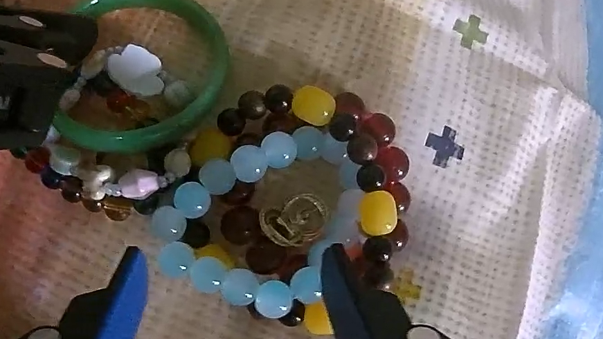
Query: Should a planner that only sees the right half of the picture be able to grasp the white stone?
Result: No.
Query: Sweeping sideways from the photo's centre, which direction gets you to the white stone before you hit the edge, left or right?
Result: Left.
